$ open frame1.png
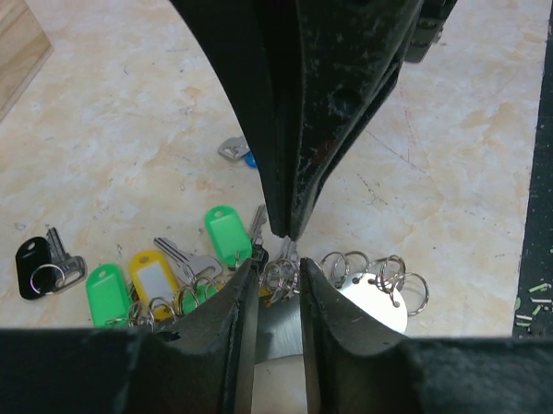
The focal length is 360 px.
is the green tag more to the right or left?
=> Left.
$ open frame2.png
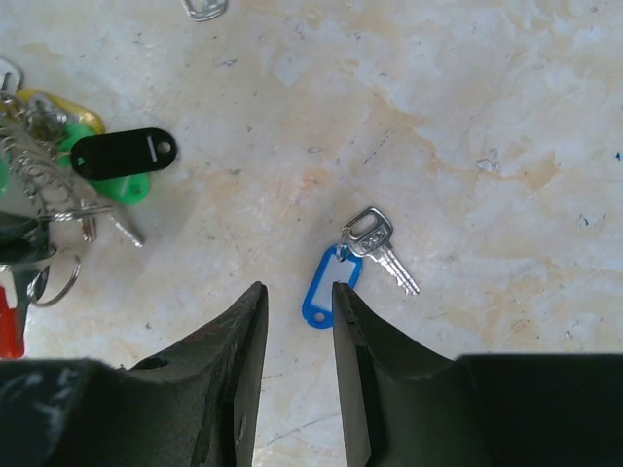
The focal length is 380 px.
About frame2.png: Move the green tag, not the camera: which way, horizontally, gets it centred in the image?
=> Right.
